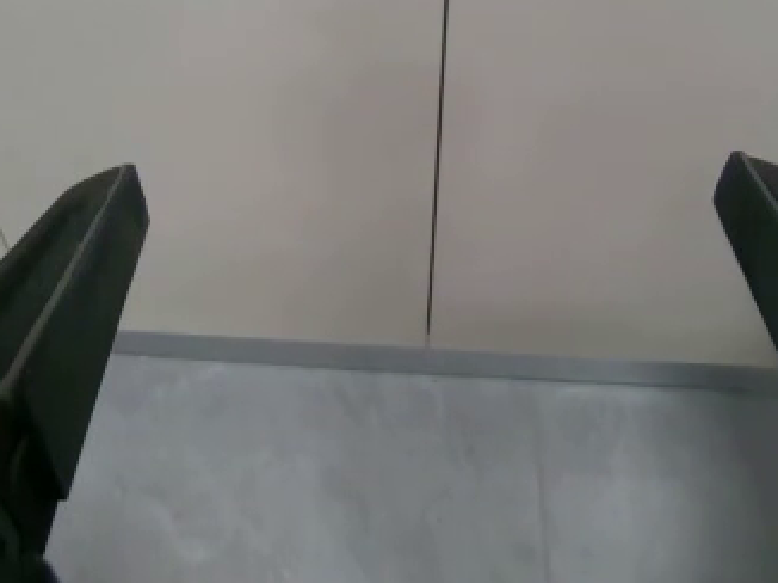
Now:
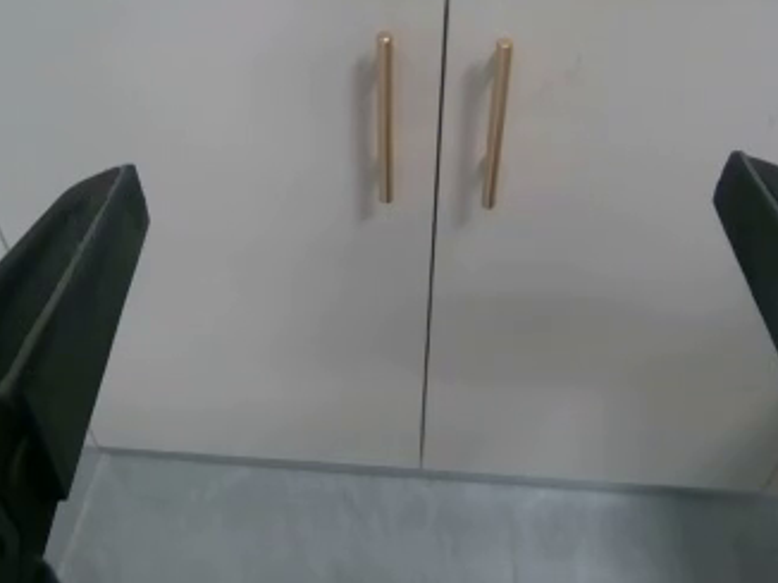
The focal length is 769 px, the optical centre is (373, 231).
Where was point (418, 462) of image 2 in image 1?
[424, 339]
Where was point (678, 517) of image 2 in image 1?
[728, 415]
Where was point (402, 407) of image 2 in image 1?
[405, 256]
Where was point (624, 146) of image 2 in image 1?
out of view
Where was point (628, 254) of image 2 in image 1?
[697, 7]
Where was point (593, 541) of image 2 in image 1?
[632, 441]
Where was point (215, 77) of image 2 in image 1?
out of view
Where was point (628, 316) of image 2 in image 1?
[692, 108]
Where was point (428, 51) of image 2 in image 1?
out of view
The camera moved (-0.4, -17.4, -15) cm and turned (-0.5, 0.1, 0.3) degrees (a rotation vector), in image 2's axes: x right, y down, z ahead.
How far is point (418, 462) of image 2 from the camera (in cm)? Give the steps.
Match in image 1: (424, 339)
Lens distortion: small
Without the rotation = (424, 339) rotated by (0.5, -0.1, -0.3) degrees = (423, 332)
Shift in y = 332 − 462 = -130 px
Pixels from centre = 332 − 231 = 101 px
Depth = (focal length × move down − pixels from centre × move ahead) ÷ shift = (769 × (-17.4) − 101 × (-15)) ÷ (-130) = (-13380.6 − (-1515)) ÷ (-130) = -11865.6 ÷ (-130) = 91.3 cm
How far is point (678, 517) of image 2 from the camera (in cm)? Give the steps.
Match in image 1: (728, 415)
Lens distortion: small
Without the rotation = (728, 415) rotated by (0.5, -0.1, -0.3) degrees = (727, 406)
Shift in y = 406 − 517 = -111 px
Pixels from centre = 406 − 231 = 175 px
Depth = (focal length × move down − pixels from centre × move ahead) ÷ shift = (769 × (-17.4) − 175 × (-15)) ÷ (-111) = (-13380.6 − (-2625)) ÷ (-111) = -10755.6 ÷ (-111) = 96.9 cm
